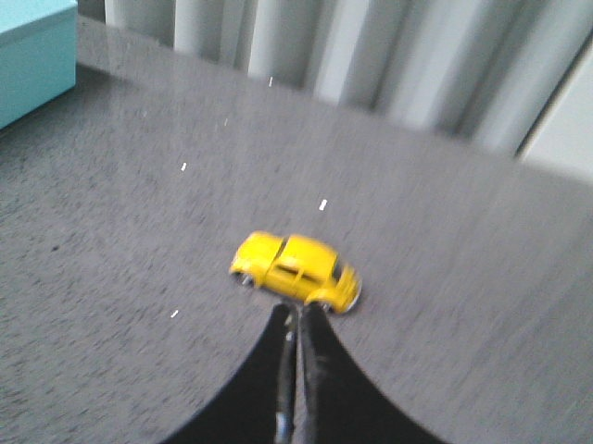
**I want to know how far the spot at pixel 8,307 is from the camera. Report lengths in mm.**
327 millimetres.

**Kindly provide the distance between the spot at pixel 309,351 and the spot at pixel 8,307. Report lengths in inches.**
12.6 inches.

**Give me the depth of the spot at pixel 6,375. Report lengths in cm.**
29.3 centimetres.

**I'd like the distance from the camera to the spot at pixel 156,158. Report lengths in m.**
0.486 metres.

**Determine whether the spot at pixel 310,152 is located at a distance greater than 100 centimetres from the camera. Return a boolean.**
False

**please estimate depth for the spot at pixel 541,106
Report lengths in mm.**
615 millimetres.

